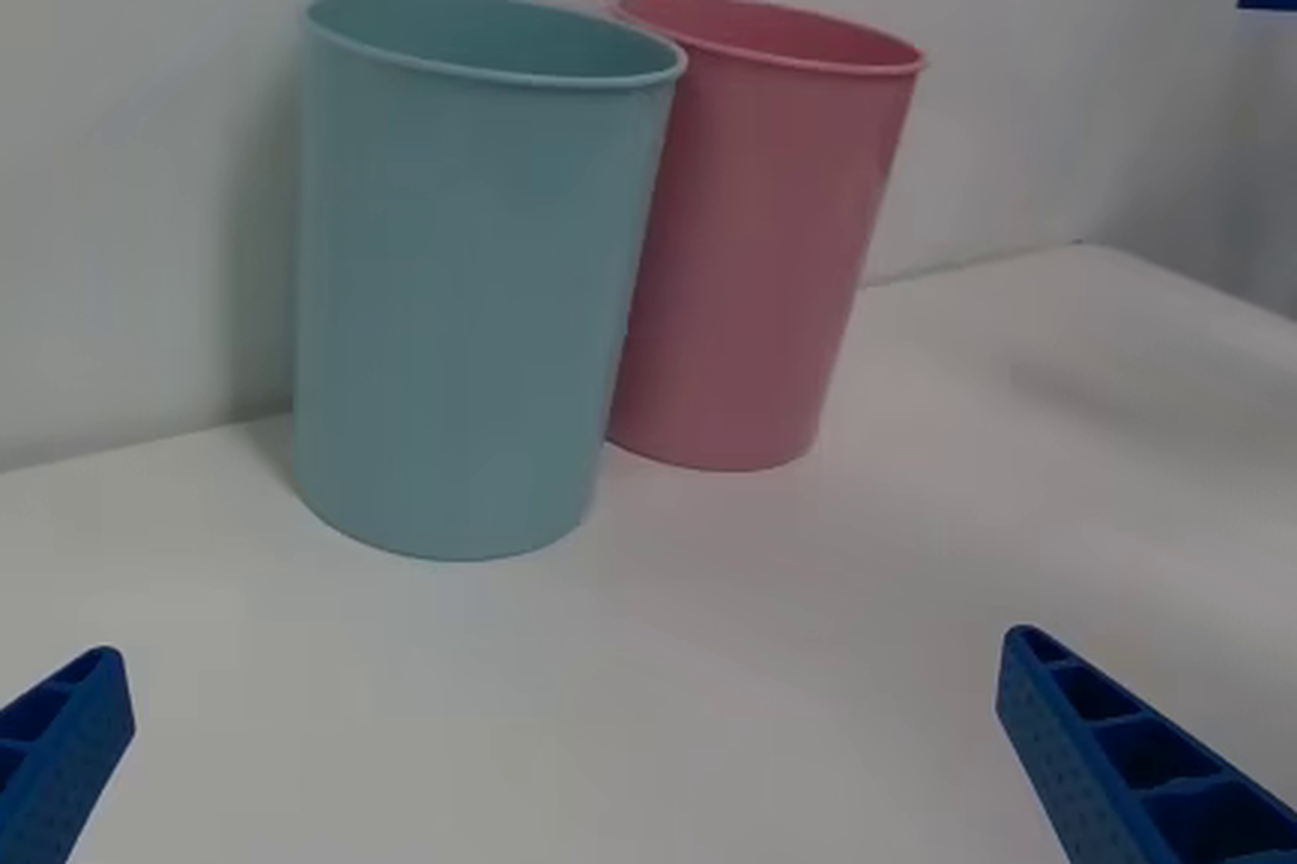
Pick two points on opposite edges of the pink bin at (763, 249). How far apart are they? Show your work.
Real size ≈ 25.7 cm
Edges: (764, 468), (768, 4)
Size in the image = √((768 - 764)² + (468 - 4)²) = 464 px
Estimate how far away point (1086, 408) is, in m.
0.739
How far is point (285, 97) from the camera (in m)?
0.549
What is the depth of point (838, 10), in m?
0.740
